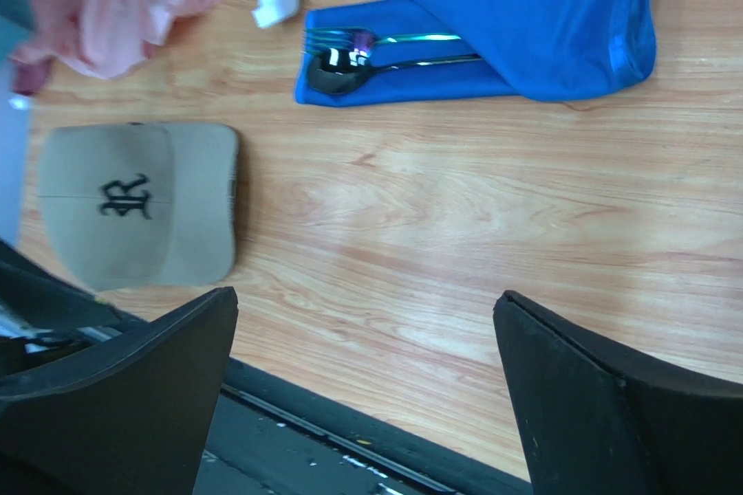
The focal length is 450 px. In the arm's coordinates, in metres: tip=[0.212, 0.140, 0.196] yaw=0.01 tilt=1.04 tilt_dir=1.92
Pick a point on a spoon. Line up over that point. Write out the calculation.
Spoon: at (335, 74)
Where the gripper would land: (499, 284)
Offset right in the image ≈ -0.113 m
Offset up in the image ≈ 0.164 m
Image right, in the arm's axes = (cos(yaw), sin(yaw)) = (cos(0.01), sin(0.01)) = (1.000, 0.010)
Image up, in the arm's axes = (-sin(yaw), cos(yaw)) = (-0.010, 1.000)
Move = offset right · image right + offset up · image up = -0.113 · (1.000, 0.010) + 0.164 · (-0.010, 1.000) = (-0.115, 0.163) m
New position = tip + move = (0.212, 0.140) + (-0.115, 0.163) = (0.097, 0.303) m
Length of the move = √((-0.115)² + 0.163²) = 0.199 m
Already lined up (within 0.02 m)? 0.199 ≥ 0.02, so no
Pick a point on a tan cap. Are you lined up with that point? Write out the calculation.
Tan cap: at (137, 216)
Where the gripper would land: (499, 284)
Offset right in the image ≈ -0.321 m
Offset up in the image ≈ 0.064 m
Image right, in the arm's axes = (cos(yaw), sin(yaw)) = (cos(0.01), sin(0.01)) = (1.000, 0.010)
Image up, in the arm's axes = (-sin(yaw), cos(yaw)) = (-0.010, 1.000)
Move = offset right · image right + offset up · image up = -0.321 · (1.000, 0.010) + 0.064 · (-0.010, 1.000) = (-0.322, 0.061) m
New position = tip + move = (0.212, 0.140) + (-0.322, 0.061) = (-0.110, 0.201) m
Length of the move = √((-0.322)² + 0.061²) = 0.328 m
Lined up (within 0.02 m)? 0.328 ≥ 0.02, so no
